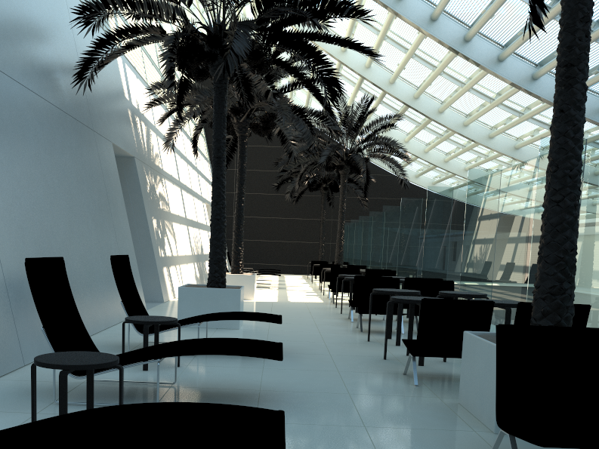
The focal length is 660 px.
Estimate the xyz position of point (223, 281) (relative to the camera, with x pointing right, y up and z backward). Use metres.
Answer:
(-1.26, -0.95, -10.95)

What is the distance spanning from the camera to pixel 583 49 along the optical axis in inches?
212

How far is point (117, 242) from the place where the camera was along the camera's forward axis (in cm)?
1158

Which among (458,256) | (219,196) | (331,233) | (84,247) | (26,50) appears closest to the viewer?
(26,50)

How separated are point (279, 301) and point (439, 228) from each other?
4.91 meters

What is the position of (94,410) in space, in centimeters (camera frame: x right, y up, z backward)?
(-108, -97, -332)

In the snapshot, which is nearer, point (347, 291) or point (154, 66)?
point (347, 291)

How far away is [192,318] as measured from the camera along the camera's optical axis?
8219mm

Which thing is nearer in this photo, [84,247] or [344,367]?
[344,367]

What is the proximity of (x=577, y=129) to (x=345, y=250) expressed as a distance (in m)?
25.1

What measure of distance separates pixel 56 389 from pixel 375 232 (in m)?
17.0

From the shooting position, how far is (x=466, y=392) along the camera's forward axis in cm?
552

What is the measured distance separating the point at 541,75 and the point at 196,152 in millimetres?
8835

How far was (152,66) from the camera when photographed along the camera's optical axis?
813 inches

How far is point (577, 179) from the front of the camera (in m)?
5.32

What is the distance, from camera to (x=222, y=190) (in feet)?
36.1

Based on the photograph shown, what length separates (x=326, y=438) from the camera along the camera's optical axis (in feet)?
14.4

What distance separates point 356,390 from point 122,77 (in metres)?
11.5

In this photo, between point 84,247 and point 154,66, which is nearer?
point 84,247

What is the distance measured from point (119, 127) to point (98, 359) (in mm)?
10303

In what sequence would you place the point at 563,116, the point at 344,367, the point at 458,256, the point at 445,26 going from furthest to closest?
the point at 445,26, the point at 458,256, the point at 344,367, the point at 563,116

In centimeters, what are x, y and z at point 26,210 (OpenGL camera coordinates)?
(-315, 16, -760)

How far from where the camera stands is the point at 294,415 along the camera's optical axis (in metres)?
5.01
